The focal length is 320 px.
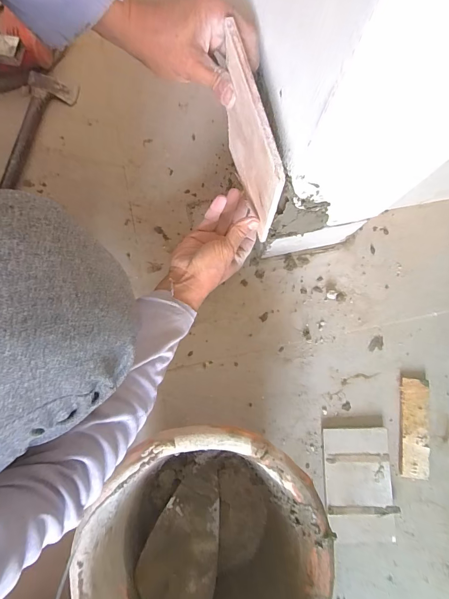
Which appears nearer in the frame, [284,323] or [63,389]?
[63,389]

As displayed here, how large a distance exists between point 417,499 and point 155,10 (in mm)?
671

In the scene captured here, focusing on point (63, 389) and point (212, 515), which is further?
point (212, 515)

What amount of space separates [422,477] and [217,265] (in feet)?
1.41

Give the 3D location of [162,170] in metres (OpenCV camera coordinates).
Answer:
(-0.107, -0.222, 0.554)

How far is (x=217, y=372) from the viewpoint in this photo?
1.648ft

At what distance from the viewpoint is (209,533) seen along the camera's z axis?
40.5 centimetres

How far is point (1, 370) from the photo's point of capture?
0.13m

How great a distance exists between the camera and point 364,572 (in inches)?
17.86

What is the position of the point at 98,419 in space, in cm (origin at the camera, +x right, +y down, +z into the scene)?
(-11.2, 10.7, 28.6)

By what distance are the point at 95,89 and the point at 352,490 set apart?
773mm

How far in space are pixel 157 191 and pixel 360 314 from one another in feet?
1.30

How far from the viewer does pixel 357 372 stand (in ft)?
1.66

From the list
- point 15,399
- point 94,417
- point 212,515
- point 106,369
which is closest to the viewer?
point 15,399

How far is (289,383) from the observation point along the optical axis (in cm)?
50.1

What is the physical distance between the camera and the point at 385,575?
17.80 inches

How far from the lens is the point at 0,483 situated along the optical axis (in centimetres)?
22.2

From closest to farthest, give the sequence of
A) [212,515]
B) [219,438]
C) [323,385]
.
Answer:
[219,438] → [212,515] → [323,385]

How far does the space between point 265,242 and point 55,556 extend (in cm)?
62.6

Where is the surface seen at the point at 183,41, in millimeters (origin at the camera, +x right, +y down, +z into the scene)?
(-38, -233, 290)

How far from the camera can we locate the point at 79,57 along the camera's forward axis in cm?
56.5

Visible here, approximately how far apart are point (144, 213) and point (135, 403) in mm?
338

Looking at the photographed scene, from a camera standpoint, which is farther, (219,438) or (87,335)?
(219,438)
